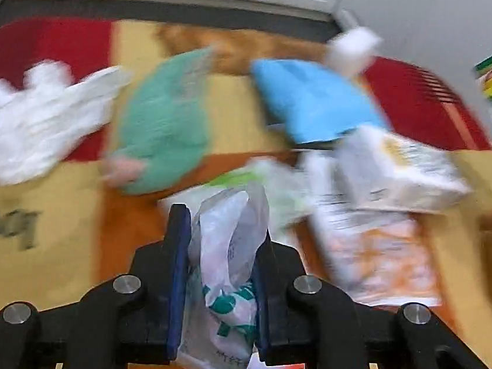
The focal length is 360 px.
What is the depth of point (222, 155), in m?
0.260
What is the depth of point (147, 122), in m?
0.212
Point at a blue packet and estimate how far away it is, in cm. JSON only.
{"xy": [308, 99], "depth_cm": 25.1}
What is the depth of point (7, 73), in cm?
26.6
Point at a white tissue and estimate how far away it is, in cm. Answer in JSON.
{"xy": [44, 117], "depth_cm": 21.2}
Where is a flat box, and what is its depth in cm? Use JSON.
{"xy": [372, 258], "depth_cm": 18.3}
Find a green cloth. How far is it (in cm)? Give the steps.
Location: (167, 123)
Edges: (117, 120), (208, 122)
Span in the image = √((208 − 117)² + (122 − 120)²) = 91 px
True span ≈ 5.7 cm
Depth = focal length × true span / span in the image = 360 × 5.7 / 91 = 22.5 cm
